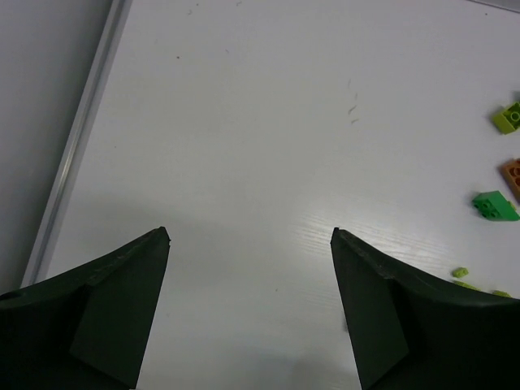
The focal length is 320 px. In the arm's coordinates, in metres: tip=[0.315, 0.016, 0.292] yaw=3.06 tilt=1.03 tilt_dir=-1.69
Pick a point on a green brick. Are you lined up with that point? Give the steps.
Green brick: at (491, 205)
Going straight down, the gripper lands at: (246, 243)
Offset right in the picture ≈ 0.328 m
Offset up in the picture ≈ 0.045 m
Picture right, in the arm's axes = (cos(yaw), sin(yaw)) = (cos(3.06), sin(3.06)) = (-0.997, 0.082)
Picture up, in the arm's axes = (-sin(yaw), cos(yaw)) = (-0.082, -0.997)
Move = offset right × picture right + offset up × picture up = 0.328 × (-0.997, 0.082) + 0.045 × (-0.082, -0.997) = (-0.331, -0.018) m
Target = tip + move = (0.315, 0.016) + (-0.331, -0.018) = (-0.016, -0.002) m
Length of the move = √((-0.331)² + (-0.018)²) = 0.331 m
Lined up (within 0.02 m)? 0.331 ≥ 0.02, so no
